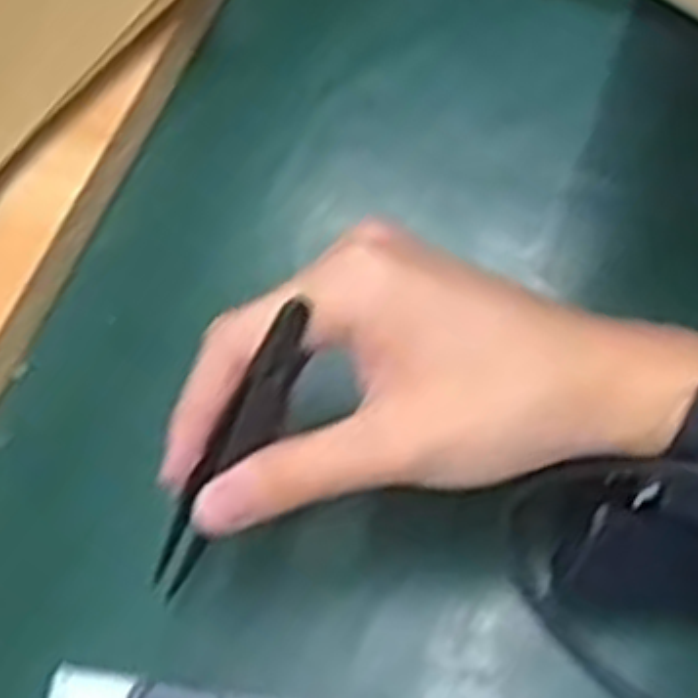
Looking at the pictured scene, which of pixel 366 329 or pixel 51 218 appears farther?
pixel 51 218

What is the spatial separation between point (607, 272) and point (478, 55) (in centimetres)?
10.4

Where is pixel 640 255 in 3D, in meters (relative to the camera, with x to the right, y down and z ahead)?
(0.118, -0.038, 0.528)

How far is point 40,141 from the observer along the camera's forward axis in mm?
501

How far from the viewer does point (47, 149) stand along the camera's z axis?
0.500 meters

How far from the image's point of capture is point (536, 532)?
44.1cm

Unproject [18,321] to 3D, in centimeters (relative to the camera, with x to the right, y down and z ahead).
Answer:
(-12.2, -1.0, 48.9)

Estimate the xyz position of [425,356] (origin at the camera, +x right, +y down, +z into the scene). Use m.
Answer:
(0.021, 0.002, 0.370)

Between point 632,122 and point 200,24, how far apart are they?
179 millimetres

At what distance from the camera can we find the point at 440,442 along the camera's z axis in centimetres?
37.4

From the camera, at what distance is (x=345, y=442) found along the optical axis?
0.378 m

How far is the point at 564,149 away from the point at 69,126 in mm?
197

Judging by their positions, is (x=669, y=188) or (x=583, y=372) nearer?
(x=583, y=372)

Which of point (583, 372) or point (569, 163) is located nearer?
point (583, 372)

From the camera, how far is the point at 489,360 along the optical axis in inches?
14.62

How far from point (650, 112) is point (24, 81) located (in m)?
0.247

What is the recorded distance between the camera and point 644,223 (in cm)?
52.5

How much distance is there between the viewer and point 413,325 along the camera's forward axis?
370 millimetres

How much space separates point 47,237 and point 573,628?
0.237 meters

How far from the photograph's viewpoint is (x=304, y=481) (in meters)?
0.381

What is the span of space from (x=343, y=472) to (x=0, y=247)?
182 mm
